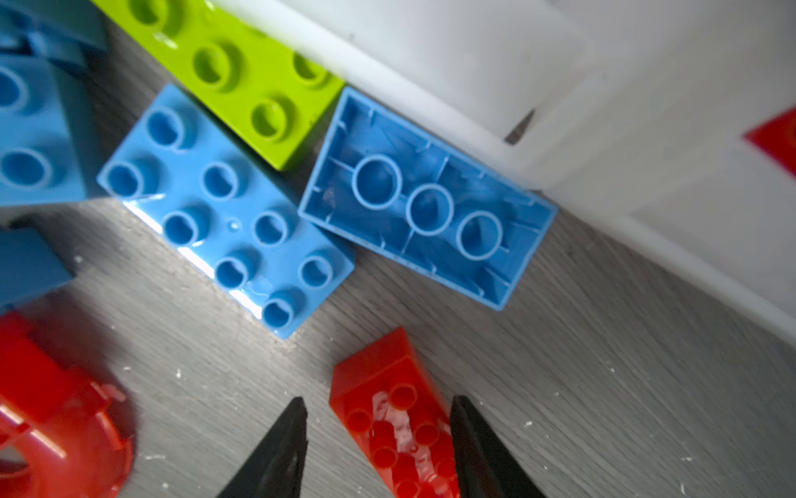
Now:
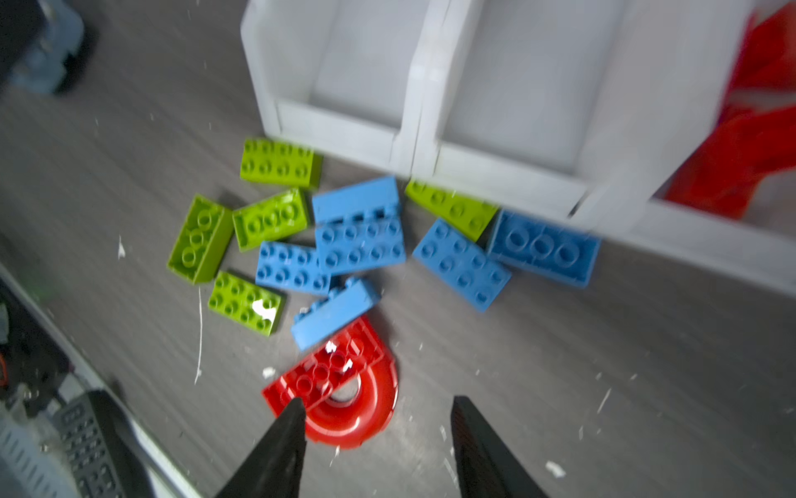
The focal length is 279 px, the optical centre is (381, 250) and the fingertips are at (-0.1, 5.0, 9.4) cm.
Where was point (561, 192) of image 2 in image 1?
[503, 62]
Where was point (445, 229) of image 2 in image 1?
[181, 122]
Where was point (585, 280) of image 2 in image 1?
[503, 295]
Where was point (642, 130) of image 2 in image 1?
out of view
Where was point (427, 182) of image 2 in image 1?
out of view
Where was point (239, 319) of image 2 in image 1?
out of view
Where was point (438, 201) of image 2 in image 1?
[158, 22]
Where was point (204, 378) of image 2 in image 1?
out of view
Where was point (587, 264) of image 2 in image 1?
[517, 260]
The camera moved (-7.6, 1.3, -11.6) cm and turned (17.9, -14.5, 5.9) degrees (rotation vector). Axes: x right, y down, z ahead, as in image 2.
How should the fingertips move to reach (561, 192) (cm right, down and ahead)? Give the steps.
Same point in image 1: (503, 62)
Lens distortion: small
Without the rotation = (503, 62) rotated by (-17.9, 14.5, -5.9) degrees = (554, 140)
Parallax in y = 140 - 192 = -52 px
Pixels from centre = 140 - 250 = -110 px
Depth = (focal length * move down - pixels from centre * move ahead) / parallax = (279 * 1.3 - (-110) * (-11.6)) / (-52) = (362.7 - 1276) / (-52) = -913.3 / (-52) = 17.6 cm
Right of the camera: about 11.4 cm
Down from the camera: about -3.4 cm
From the fingertips = (right, down, depth) - fingertips = (11.4, -3.4, 17.6) - (-0.1, 5.0, 9.4) = (11.5, -8.4, 8.2) cm
Between the fingers? no
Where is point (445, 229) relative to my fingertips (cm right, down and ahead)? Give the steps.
Same point in image 1: (181, 122)
Lens distortion: small
Without the rotation = (181, 122) rotated by (-17.9, 14.5, -5.9) degrees = (277, 240)
Parallax in x = 277 - 445 = -168 px
Pixels from centre = 277 - 381 = -104 px
Depth = (focal length * move right - pixels from centre * move ahead) / parallax = (279 * (-7.6) - (-104) * (-11.6)) / (-168) = (-2120.4 - 1206.4) / (-168) = -3326.8 / (-168) = 19.8 cm
Right of the camera = (x - centre x) * depth / focal length = (445 - 381) * 19.8 / 279 = 4.5 cm
Down from the camera = (y - centre y) * depth / focal length = (229 - 250) * 19.8 / 279 = -1.5 cm
From the fingertips = (right, down, depth) - fingertips = (4.5, -1.5, 19.8) - (-0.1, 5.0, 9.4) = (4.6, -6.5, 10.4) cm
Between the fingers? no
